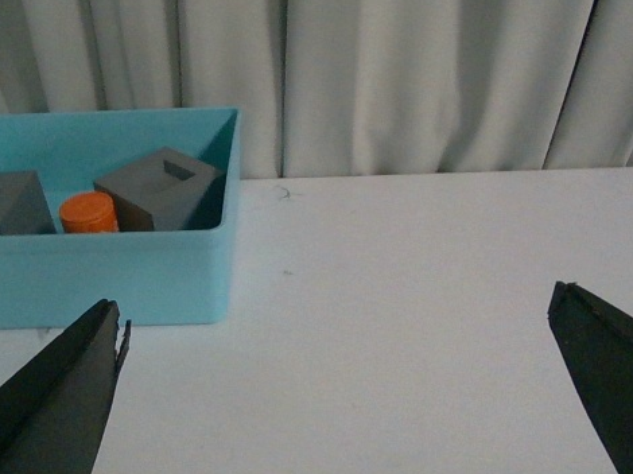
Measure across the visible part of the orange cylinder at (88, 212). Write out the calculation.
Actual size ≈ 4.6 cm
Edge pixels: (59, 212), (115, 212)
Apparent size = 115 − 59 = 56 px
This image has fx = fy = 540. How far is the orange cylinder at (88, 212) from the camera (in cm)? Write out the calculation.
Distance from the camera = focal length × actual size / apparent size = 540 × 4.6 / 56 = 44.4 cm
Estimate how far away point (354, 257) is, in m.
0.523
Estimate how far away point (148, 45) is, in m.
0.555
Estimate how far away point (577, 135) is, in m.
0.626
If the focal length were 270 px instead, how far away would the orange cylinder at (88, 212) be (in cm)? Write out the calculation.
Distance from the camera = focal length × actual size / apparent size = 270 × 4.6 / 56 = 22.2 cm
